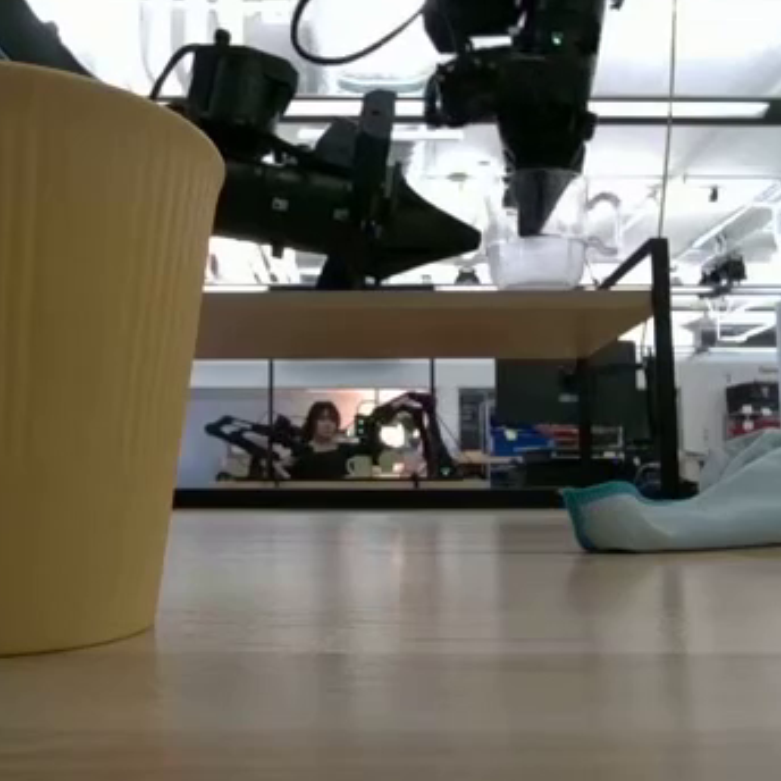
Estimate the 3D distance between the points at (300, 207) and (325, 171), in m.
0.040
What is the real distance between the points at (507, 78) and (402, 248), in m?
0.130
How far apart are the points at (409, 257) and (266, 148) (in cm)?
13.6
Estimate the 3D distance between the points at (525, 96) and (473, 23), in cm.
10.4
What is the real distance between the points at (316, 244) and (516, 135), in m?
0.160
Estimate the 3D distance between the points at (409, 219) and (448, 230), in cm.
2.8
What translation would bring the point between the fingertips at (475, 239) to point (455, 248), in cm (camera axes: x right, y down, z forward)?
-1.5, 0.8, -0.6
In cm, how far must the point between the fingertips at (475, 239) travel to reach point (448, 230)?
2.6
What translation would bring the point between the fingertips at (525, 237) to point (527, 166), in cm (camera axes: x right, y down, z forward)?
-0.3, -4.6, -1.9
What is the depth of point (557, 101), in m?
0.519
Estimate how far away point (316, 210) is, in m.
0.501
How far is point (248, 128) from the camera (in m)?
0.510
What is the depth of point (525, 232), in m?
0.539
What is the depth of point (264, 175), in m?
0.502
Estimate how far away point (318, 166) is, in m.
0.523
